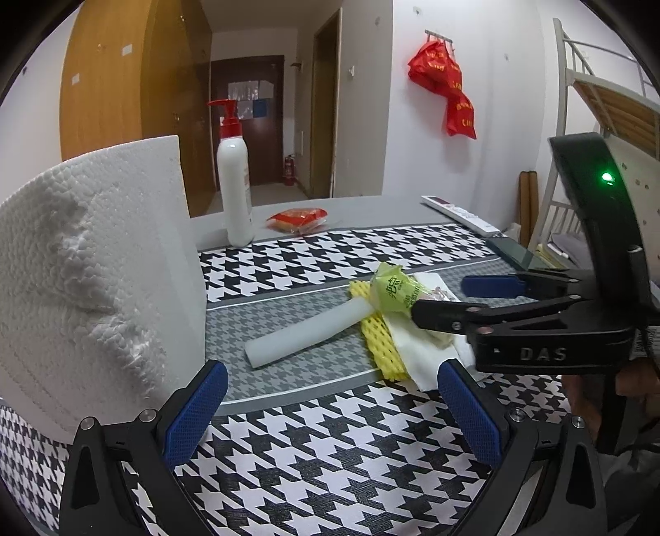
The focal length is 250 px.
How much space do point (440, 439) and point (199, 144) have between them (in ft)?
10.115

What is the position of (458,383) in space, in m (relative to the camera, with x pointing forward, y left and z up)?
(0.088, -0.051, -0.039)

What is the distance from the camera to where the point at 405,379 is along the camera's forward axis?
0.173 metres

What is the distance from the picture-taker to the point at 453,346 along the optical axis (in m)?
0.182

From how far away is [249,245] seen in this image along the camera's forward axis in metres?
0.334

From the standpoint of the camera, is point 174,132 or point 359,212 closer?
point 359,212

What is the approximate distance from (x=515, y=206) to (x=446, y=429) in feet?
7.715

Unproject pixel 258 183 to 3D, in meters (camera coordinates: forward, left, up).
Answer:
(3.493, 1.108, 1.565)

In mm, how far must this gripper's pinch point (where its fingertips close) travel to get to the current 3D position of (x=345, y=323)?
74

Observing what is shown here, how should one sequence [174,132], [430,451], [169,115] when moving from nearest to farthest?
[430,451], [169,115], [174,132]

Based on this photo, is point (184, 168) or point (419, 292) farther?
point (184, 168)

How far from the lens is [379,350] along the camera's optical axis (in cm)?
18.1

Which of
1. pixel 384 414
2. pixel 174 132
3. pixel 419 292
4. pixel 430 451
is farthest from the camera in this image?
pixel 174 132

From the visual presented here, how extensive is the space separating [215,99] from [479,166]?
3.370 metres

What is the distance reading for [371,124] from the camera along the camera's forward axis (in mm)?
1263

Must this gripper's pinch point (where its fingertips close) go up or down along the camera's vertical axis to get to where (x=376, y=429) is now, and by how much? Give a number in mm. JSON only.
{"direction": "down", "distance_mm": 56}

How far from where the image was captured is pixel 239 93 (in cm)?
259.3

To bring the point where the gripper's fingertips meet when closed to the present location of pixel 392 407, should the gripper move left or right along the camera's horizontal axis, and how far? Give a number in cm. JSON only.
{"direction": "right", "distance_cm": 4.1}

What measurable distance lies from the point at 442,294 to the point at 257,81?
3904mm

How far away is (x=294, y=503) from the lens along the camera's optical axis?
10.1cm

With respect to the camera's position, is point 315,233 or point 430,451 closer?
point 430,451

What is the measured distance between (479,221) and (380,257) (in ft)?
0.840

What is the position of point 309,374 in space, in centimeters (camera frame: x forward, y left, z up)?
(17.7, 1.6, -6.3)

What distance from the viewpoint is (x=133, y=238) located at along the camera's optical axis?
0.083 meters

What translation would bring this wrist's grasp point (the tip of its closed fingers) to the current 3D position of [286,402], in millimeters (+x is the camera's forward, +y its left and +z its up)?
(26, 30, -43)

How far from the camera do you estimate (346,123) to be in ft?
5.167

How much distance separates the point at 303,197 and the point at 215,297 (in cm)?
297.1
